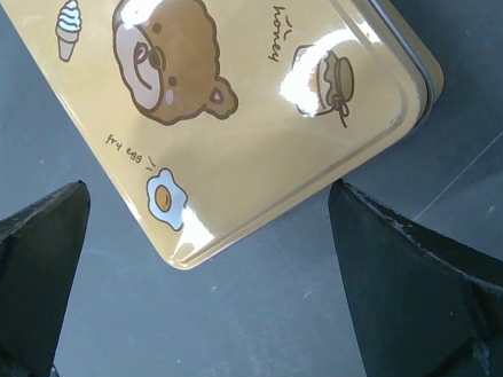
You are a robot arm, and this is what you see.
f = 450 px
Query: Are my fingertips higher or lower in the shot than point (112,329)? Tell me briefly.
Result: The fingertips are higher in the shot.
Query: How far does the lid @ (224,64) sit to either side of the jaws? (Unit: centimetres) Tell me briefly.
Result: Close to 0.5 centimeters right.
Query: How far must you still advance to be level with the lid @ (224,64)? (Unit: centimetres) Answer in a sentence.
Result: That'd be 2.7 centimeters.
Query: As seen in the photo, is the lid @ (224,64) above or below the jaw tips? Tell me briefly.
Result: In the photo, the lid @ (224,64) is above the jaw tips.
